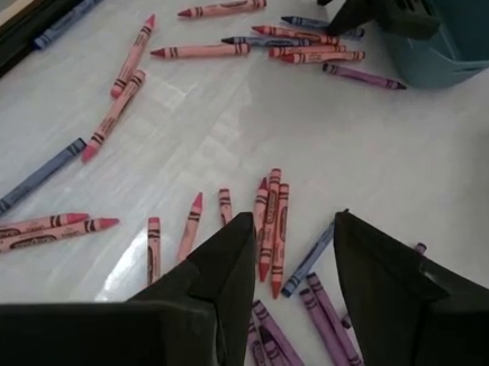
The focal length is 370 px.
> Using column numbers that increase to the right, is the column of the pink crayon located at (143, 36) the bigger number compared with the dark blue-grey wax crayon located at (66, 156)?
Yes
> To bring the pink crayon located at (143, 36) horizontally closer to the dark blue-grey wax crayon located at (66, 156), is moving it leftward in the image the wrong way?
No
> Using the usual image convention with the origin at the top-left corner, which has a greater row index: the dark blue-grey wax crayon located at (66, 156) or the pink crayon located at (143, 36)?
The dark blue-grey wax crayon
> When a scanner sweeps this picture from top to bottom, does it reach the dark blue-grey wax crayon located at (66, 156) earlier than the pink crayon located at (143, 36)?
No
